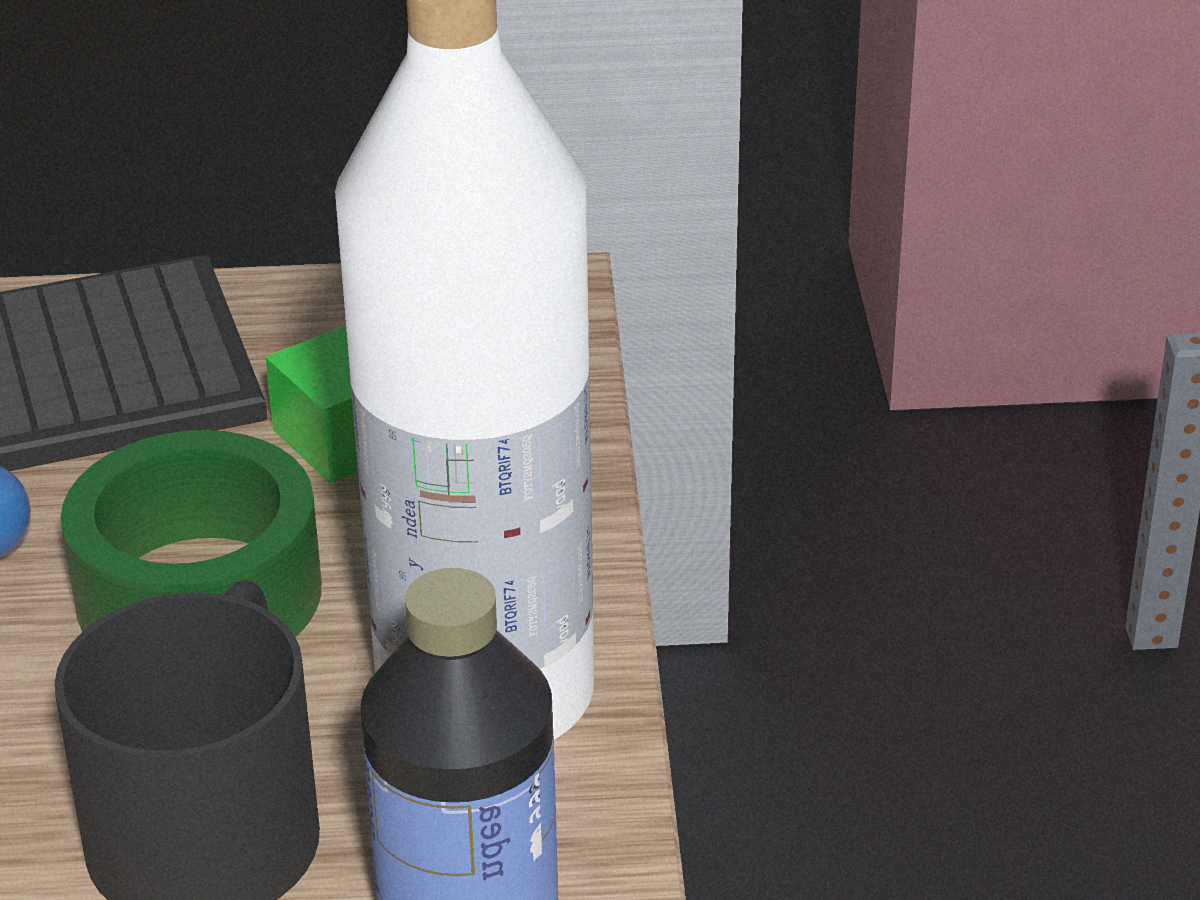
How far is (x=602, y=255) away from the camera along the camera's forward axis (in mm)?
1327

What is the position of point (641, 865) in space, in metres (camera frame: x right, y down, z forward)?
(0.015, 0.155, 0.991)

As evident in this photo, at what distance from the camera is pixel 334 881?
986mm

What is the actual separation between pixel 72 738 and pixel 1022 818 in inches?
56.81

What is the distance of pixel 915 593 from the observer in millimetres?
2494

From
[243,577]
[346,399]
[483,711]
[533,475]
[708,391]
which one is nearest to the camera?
[483,711]

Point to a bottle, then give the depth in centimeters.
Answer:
[472,346], 92.1 centimeters

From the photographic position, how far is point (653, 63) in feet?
6.799

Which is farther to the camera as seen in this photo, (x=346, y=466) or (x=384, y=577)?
(x=346, y=466)

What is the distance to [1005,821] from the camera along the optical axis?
7.394 feet

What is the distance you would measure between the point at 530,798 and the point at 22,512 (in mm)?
325

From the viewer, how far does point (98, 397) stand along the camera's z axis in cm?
120.5

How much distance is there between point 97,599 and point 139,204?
6.730 ft

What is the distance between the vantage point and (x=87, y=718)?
0.984 meters

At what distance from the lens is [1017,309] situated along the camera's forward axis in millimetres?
2656

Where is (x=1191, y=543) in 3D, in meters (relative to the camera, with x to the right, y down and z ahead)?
(0.522, 0.083, 2.350)

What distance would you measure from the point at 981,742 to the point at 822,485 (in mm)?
387

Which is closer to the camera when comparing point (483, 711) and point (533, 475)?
point (483, 711)
